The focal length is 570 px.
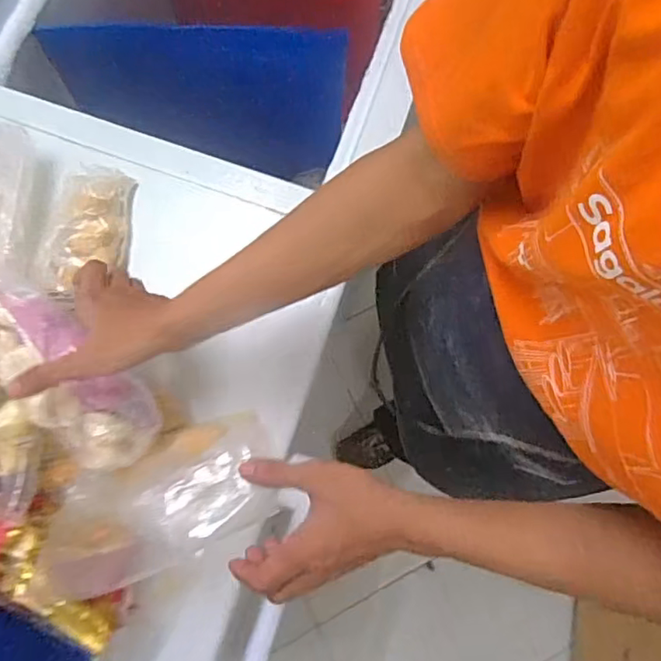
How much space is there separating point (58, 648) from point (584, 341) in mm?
560

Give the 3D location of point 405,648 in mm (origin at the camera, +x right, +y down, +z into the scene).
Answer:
(194, 787, 1597)

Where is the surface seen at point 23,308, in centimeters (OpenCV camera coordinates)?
(-28.8, -2.5, 54.3)

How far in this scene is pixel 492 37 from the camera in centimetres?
31.0

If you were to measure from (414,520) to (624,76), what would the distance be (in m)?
0.34

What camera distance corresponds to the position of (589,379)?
0.36 metres

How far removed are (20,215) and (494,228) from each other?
507 mm

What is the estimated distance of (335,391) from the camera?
1.40 meters

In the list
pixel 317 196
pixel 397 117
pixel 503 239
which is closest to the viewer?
pixel 503 239

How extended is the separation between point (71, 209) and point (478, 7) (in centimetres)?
50.9

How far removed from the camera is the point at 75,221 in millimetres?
641

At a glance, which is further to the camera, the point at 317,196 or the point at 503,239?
the point at 317,196

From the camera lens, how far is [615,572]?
1.324 feet

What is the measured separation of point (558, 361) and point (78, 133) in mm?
632

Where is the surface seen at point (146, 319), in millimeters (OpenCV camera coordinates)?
(-149, -13, 469)

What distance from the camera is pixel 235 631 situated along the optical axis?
66.6 centimetres

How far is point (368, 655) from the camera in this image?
158.4 cm

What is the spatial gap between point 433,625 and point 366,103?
1379mm

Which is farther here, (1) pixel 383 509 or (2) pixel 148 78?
(2) pixel 148 78

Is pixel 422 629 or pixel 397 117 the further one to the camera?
pixel 422 629

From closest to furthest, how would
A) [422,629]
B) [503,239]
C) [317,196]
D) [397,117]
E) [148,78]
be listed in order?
[503,239] → [317,196] → [397,117] → [148,78] → [422,629]

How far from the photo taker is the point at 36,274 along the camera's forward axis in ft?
2.05

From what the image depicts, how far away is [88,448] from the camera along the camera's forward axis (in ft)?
1.79
